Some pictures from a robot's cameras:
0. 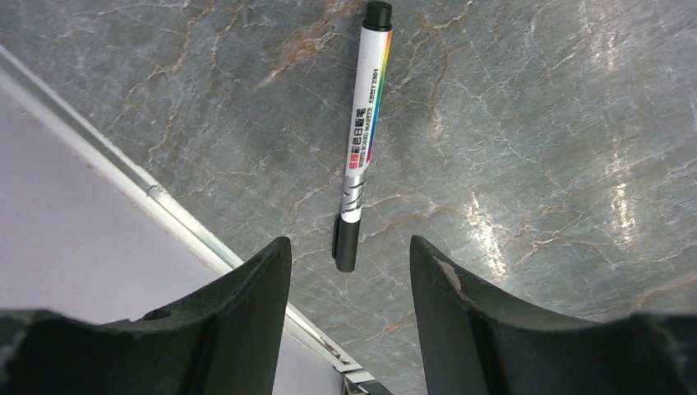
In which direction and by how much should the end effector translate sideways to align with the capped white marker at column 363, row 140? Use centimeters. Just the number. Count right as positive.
0.6
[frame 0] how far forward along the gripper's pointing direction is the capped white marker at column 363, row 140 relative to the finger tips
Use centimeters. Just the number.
3.3
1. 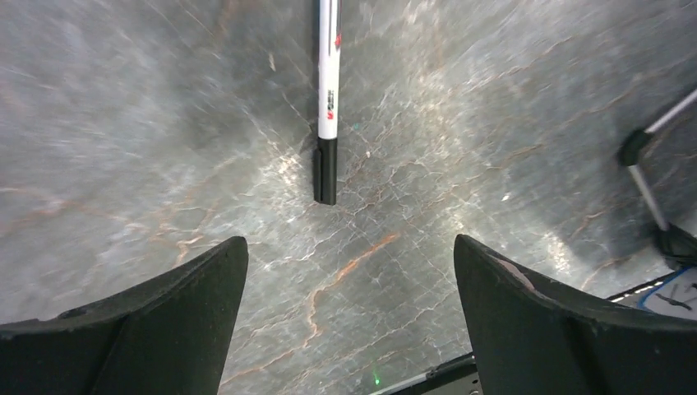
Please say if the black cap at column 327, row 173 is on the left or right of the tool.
left
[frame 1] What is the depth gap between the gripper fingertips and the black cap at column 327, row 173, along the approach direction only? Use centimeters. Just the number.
5.8
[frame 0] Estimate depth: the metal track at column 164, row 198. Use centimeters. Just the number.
19.3
